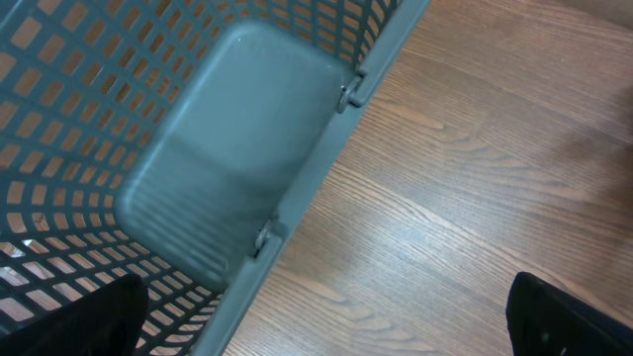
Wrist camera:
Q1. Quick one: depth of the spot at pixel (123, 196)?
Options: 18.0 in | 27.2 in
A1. 18.0 in

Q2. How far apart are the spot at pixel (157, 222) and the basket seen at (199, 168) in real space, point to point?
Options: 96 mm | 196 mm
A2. 96 mm

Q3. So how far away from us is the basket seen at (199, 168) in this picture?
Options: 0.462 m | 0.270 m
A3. 0.462 m

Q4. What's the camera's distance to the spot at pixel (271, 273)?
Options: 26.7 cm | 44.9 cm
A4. 44.9 cm

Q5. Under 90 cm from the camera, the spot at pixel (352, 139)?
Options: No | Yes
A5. Yes

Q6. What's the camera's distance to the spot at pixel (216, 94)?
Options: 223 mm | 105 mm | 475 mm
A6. 475 mm

